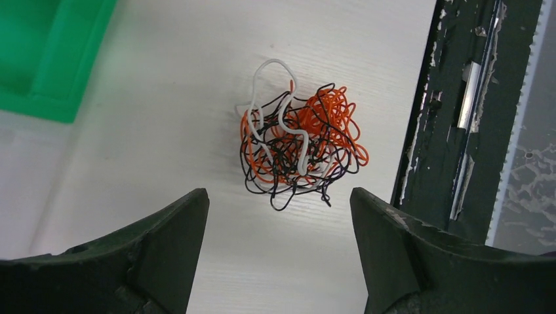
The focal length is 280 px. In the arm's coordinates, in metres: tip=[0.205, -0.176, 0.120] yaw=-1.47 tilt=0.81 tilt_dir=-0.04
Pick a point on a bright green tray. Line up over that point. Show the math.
Bright green tray: pixel (52, 29)
Going straight down, the gripper lands at: (264, 172)
Offset right in the image: about -0.140 m
Offset up in the image: about 0.101 m
Image right, in the arm's axes = (cos(yaw), sin(yaw)) = (cos(-1.47), sin(-1.47)) = (0.101, -0.995)
Image up, in the arm's axes = (-sin(yaw), cos(yaw)) = (0.995, 0.101)
Move = offset right * image right + offset up * image up = -0.140 * (0.101, -0.995) + 0.101 * (0.995, 0.101) = (0.086, 0.150) m
Goal = tip + move = (0.205, -0.176) + (0.086, 0.150) = (0.291, -0.026) m
Distance to move = sqrt(0.086^2 + 0.150^2) = 0.173 m
Lined up before moving (within 0.02 m)? 0.173 >= 0.02, so no
